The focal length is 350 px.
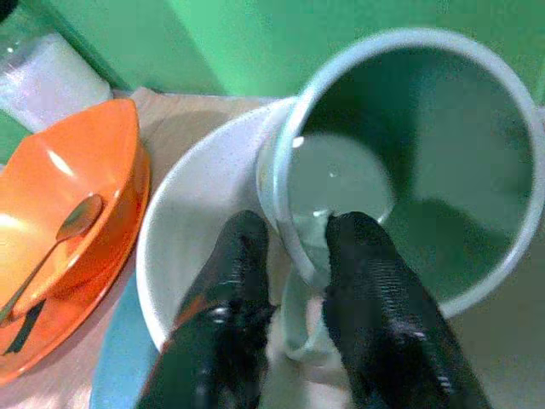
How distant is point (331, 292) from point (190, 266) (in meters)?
0.082

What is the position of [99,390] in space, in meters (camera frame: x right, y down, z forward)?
(-0.088, 0.096, 0.174)

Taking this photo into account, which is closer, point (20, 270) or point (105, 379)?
point (105, 379)

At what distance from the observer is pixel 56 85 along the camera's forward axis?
350 mm

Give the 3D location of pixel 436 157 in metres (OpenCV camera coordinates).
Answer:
(0.058, -0.016, 0.121)

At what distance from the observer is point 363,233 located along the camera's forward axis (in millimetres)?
79

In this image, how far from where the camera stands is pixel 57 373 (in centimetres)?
22.7

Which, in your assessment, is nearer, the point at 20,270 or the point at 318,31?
the point at 318,31

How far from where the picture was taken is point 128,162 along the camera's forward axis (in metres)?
0.217

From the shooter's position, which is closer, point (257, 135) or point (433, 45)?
point (433, 45)

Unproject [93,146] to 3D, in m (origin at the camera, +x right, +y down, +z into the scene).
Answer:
(-0.151, -0.046, 0.288)

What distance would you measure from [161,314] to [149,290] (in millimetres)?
10

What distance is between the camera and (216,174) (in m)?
0.163

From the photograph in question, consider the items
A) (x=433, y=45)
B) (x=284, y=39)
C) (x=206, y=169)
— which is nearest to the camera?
(x=433, y=45)

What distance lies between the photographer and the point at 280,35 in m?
0.206

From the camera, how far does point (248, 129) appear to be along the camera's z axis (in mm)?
165

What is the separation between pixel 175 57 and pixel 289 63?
114mm

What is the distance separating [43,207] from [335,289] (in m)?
0.291

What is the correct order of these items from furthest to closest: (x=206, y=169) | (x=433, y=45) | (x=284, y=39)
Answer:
(x=284, y=39), (x=206, y=169), (x=433, y=45)

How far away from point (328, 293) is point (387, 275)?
20mm

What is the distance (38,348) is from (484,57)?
283mm

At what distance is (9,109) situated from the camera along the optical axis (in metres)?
0.339

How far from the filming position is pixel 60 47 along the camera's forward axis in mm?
355
